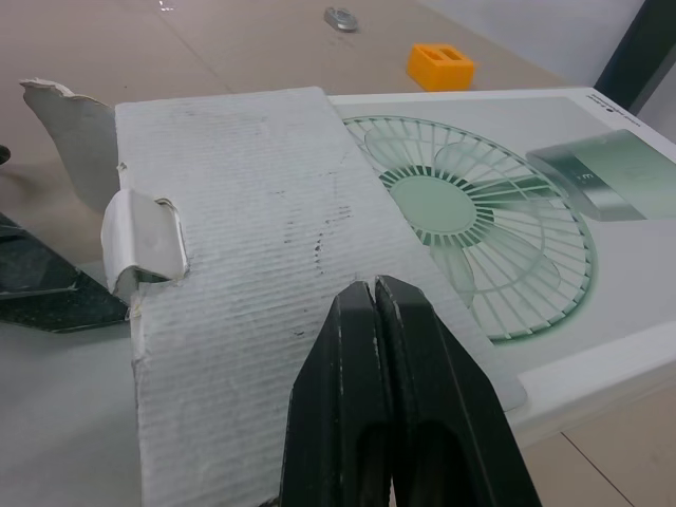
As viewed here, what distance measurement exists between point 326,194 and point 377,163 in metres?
0.039

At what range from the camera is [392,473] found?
6.4cm

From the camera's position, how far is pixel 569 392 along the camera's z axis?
0.342 feet

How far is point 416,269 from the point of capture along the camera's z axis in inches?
4.68

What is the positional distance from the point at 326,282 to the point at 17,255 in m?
0.104

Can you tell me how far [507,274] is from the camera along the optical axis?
0.131 meters

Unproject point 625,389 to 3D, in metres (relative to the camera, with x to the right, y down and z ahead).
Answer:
(0.086, 0.040, 0.119)

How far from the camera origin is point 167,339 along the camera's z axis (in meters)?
0.097

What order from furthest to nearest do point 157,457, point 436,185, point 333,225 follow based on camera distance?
point 436,185 > point 333,225 > point 157,457

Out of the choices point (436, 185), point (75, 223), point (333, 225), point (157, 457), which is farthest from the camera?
point (75, 223)

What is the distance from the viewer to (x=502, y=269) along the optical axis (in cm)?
13.2

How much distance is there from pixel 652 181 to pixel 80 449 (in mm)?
263

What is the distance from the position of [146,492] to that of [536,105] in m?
0.248

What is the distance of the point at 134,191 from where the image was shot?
11.7cm

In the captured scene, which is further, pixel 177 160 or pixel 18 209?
pixel 18 209

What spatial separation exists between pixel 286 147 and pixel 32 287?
0.316ft

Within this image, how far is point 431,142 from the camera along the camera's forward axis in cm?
18.2

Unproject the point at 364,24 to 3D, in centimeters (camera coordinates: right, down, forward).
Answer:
(3.8, -29.2, 52.0)

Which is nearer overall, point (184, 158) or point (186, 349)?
point (186, 349)

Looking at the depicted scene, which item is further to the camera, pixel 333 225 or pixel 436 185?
pixel 436 185

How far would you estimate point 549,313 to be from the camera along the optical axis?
122 mm

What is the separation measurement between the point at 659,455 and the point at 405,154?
6.80 inches

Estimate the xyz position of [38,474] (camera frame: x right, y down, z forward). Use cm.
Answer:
(-10.2, 7.6, 14.1)
